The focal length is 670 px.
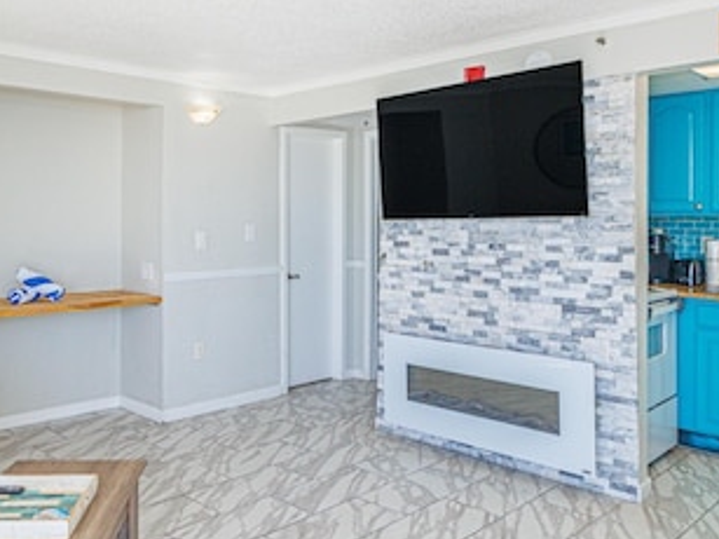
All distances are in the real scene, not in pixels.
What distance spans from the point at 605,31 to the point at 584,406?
1.80 meters

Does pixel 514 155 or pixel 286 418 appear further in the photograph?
pixel 286 418

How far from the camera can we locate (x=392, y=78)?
4.11 metres

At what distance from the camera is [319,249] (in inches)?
215

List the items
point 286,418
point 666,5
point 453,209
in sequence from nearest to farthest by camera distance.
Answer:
point 666,5 → point 453,209 → point 286,418

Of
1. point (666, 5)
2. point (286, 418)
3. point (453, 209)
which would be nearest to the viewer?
point (666, 5)

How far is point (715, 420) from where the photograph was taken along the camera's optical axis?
4041 mm

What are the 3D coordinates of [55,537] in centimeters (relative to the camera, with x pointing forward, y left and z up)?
(185, 86, -75)

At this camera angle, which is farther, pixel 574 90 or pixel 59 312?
pixel 59 312

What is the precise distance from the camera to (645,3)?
3.06 m

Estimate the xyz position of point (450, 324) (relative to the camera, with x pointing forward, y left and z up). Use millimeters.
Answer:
(3988, -510, -311)

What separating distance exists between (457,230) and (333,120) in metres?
1.43

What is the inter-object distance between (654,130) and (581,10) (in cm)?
156

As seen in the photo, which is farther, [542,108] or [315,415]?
[315,415]

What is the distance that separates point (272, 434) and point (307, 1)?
2575 millimetres

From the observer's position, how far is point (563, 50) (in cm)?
341

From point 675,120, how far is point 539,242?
1.48 m

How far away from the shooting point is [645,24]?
10.3 feet

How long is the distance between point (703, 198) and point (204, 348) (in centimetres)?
332

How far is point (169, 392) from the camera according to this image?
442 cm

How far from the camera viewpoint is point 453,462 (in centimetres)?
381

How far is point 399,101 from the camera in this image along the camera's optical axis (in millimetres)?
3911

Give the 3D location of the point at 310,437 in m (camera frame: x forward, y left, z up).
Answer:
(4.18, 0.32, -1.02)
